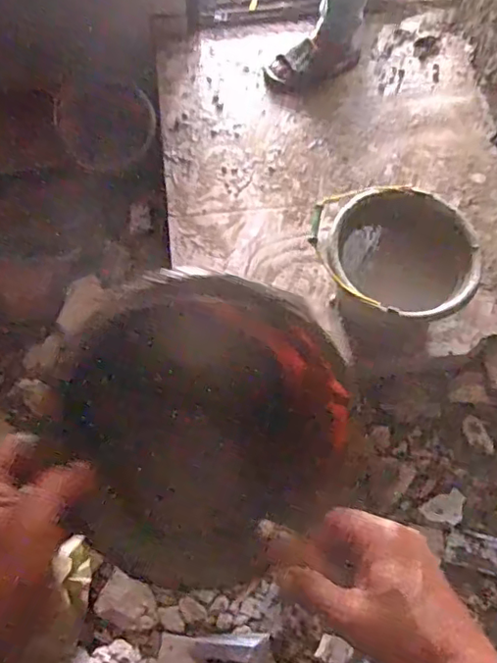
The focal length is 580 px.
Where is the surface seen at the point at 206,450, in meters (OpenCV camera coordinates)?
(-0.035, 0.097, 0.469)

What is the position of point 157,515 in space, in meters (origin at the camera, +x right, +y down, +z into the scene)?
(-0.073, 0.147, 0.456)

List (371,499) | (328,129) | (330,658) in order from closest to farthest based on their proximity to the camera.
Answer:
(330,658)
(371,499)
(328,129)

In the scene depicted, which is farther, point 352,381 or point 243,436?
point 352,381

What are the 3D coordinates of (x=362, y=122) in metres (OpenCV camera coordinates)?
(0.282, -0.522, 1.521)

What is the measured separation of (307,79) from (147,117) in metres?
0.420

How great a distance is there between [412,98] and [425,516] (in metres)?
1.019

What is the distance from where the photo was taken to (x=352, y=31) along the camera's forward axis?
147.5cm

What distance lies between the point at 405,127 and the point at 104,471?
1.331 metres

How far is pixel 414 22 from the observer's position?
1.630m

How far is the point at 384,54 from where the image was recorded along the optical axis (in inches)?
62.62

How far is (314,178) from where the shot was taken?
1432mm

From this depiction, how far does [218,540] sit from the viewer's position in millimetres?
477

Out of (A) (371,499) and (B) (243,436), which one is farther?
(A) (371,499)

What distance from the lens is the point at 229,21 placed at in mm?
1622

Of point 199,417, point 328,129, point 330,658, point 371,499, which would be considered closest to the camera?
point 199,417

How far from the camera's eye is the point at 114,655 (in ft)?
3.814

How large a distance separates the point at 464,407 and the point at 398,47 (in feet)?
3.124

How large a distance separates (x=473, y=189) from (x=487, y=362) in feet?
1.385

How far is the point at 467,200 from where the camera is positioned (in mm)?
1437

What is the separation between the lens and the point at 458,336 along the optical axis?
127.9 centimetres

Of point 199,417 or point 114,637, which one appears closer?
point 199,417

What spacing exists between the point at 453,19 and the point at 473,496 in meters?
1.229
